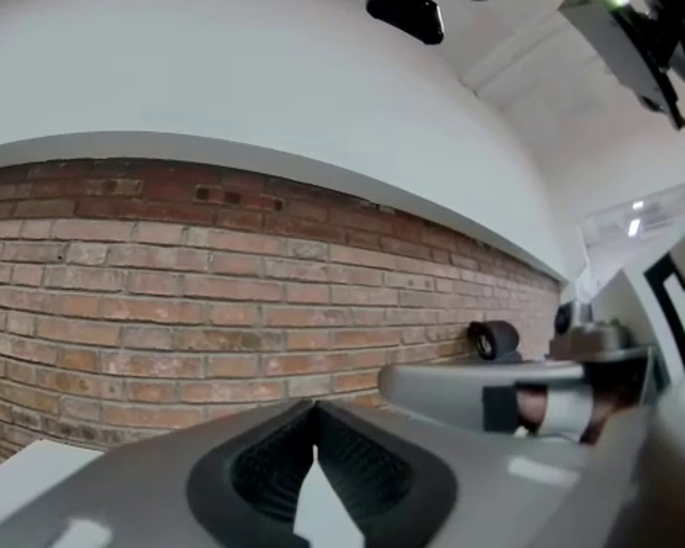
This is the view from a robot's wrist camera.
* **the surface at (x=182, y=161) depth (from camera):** 43.7 cm
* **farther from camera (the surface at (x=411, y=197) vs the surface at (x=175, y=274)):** the surface at (x=411, y=197)
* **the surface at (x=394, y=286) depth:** 67.1 cm
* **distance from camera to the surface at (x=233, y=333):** 42.5 cm
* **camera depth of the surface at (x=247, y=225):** 49.1 cm
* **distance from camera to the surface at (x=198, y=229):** 43.2 cm
